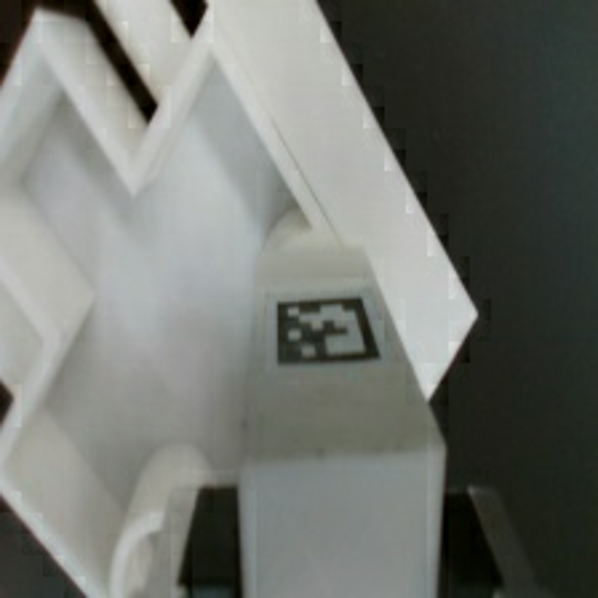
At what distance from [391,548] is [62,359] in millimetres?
127

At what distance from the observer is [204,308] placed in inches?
6.05

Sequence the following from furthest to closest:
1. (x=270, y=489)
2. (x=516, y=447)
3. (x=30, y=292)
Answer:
(x=516, y=447)
(x=30, y=292)
(x=270, y=489)

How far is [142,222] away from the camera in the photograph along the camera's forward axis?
0.148m

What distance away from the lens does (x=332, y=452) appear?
60 millimetres

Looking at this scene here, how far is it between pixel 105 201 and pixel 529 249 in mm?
154

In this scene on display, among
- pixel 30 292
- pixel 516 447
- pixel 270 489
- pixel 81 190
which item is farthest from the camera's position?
pixel 516 447

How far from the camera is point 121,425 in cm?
15.8

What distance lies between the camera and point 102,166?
0.144 m

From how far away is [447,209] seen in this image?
0.155m

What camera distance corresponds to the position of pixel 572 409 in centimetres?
17.1

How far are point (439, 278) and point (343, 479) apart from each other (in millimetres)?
78

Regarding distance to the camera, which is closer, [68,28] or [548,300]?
[68,28]

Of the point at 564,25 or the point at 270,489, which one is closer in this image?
the point at 270,489

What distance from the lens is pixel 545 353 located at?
0.546 ft

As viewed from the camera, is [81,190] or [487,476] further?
[487,476]

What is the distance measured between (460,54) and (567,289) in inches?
2.66

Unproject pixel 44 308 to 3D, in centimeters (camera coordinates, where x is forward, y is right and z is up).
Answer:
(12.6, -7.7, -0.2)

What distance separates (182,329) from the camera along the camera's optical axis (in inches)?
6.08

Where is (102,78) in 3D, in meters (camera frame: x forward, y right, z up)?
(0.131, -0.062, 0.038)

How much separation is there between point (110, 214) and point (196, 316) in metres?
0.035

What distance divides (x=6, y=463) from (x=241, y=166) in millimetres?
92

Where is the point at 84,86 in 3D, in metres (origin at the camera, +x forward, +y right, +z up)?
(0.117, -0.061, 0.032)
